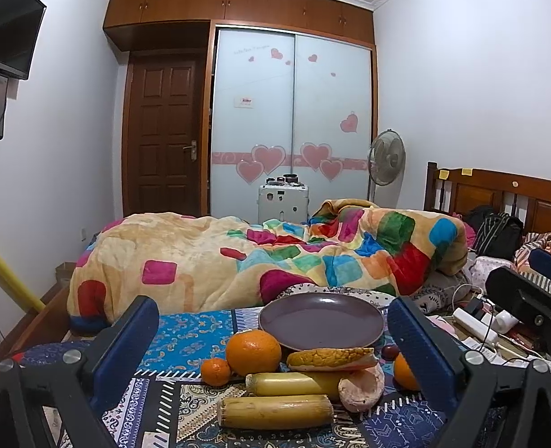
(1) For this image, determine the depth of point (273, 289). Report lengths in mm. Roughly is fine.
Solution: 635
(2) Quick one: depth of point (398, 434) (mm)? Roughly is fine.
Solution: 192
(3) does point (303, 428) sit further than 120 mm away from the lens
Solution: yes
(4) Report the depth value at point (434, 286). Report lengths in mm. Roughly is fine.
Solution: 781
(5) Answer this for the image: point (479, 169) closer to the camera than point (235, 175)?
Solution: yes
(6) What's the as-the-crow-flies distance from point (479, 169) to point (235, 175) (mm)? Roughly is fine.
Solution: 1817
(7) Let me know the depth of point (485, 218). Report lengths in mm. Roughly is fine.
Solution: 1075
